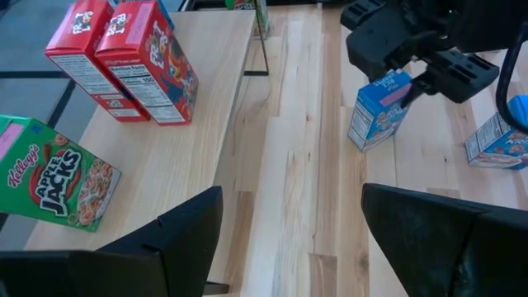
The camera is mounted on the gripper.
The sideways and vertical offset from the gripper's axis to the red box seen at (140, 53) is 12.3 centimeters to the left and 5.7 centimeters up.
Right now, the green cereal box seen at (59, 181) is 23.8 centimeters from the gripper tips.
The axial distance from the jaws to the blue box seen at (378, 115) is 25.8 centimeters.
Measured sideways from the fingers, the position of the blue box seen at (378, 115) is 14.0 centimeters to the right.
Ignoring sideways offset, the red box seen at (140, 53) is ahead of the fingertips along the approach axis by 15.5 centimeters.
